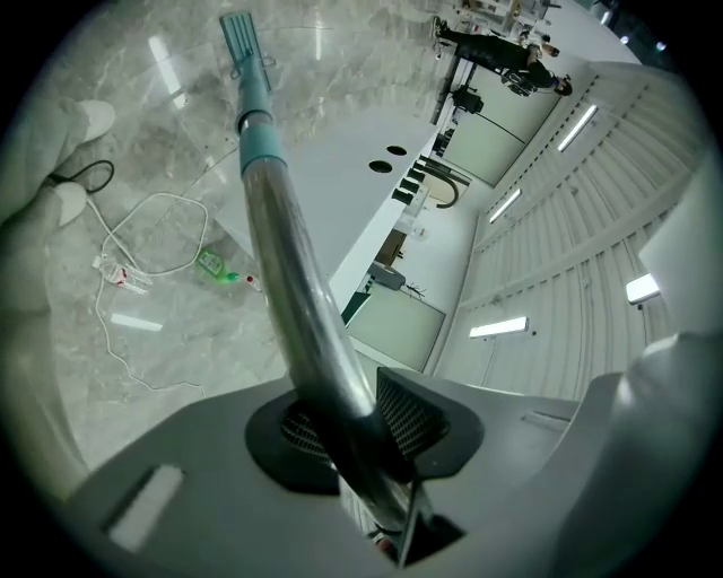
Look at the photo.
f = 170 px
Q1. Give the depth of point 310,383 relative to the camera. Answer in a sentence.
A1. It's roughly 3.0 inches from the lens.

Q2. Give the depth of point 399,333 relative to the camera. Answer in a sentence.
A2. It's roughly 150.5 inches from the lens.

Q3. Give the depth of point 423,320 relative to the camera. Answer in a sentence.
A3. It's roughly 155.7 inches from the lens.

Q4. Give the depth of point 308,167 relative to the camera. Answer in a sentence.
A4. It's roughly 25.0 inches from the lens.

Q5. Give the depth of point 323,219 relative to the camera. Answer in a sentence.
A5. It's roughly 21.6 inches from the lens.

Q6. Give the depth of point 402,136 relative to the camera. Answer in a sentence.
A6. It's roughly 31.6 inches from the lens.

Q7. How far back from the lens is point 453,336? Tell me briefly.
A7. Maybe 147.2 inches.

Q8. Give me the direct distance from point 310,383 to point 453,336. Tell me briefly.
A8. Just about 174.9 inches.

